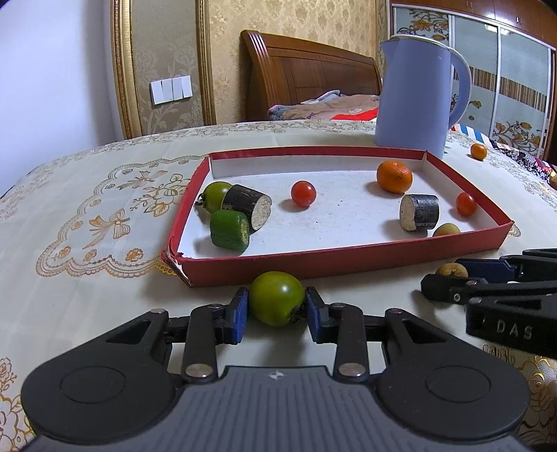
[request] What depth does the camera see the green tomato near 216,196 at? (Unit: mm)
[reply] Approximately 236 millimetres.
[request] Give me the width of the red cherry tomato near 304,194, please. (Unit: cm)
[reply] Around 2.7 centimetres across.
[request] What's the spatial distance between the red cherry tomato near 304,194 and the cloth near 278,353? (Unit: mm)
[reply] ~164 millimetres
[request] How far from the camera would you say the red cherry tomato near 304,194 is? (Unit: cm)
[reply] Approximately 25.9 centimetres.
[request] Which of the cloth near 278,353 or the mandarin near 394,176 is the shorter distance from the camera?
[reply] The cloth is the nearer one.
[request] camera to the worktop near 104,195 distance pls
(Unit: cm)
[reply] About 31.5 centimetres.
